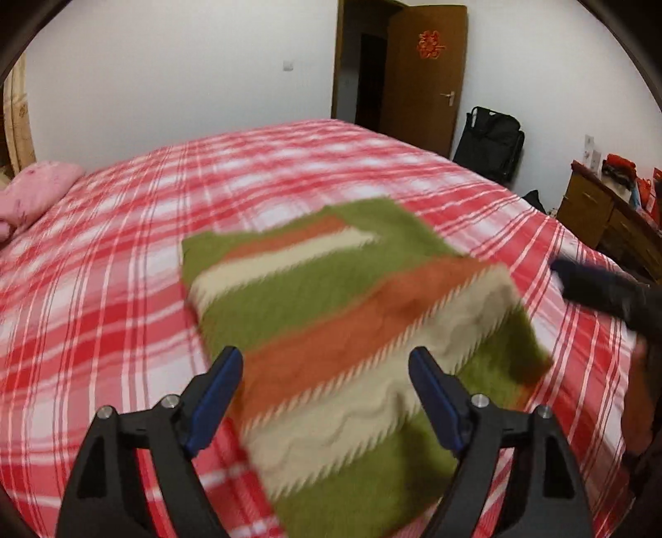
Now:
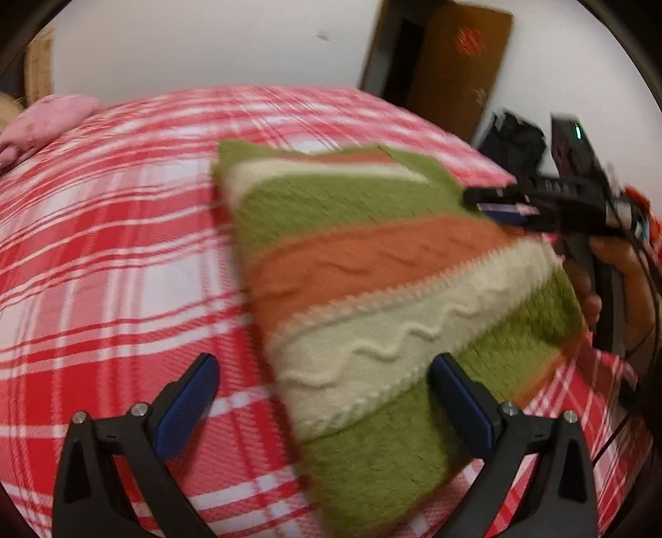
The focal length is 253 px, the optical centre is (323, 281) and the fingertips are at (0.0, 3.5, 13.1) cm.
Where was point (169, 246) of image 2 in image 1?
[164, 346]
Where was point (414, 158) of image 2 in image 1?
[374, 208]
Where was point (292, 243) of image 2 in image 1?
[250, 356]
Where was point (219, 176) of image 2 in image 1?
[186, 284]
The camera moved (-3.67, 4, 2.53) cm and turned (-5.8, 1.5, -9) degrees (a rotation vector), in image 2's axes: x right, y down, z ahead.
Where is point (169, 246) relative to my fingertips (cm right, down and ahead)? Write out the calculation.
Match in image 1: (164, 346)
Lens distortion: too large to triangulate
Estimated depth ~ 15.6 cm
Right of the camera ~ -11.0 cm
Down from the camera ~ -2.5 cm
From the fingertips = (right, down, depth) - fingertips = (-11.0, -2.5, 15.6) - (0.0, 3.5, 13.1) = (-11.0, -6.0, 2.5) cm
If I closed now, would that point be between the fingertips? no
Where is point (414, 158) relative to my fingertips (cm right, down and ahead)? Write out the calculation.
Match in image 1: (374, 208)
Lens distortion: too large to triangulate
Estimated depth ~ 23.4 cm
Right of the camera ~ 9.8 cm
Down from the camera ~ -13.1 cm
From the fingertips = (right, down, depth) - fingertips = (9.8, -13.1, 23.4) - (0.0, 3.5, 13.1) = (9.8, -16.6, 10.3) cm
If I closed now, would that point be between the fingertips? no
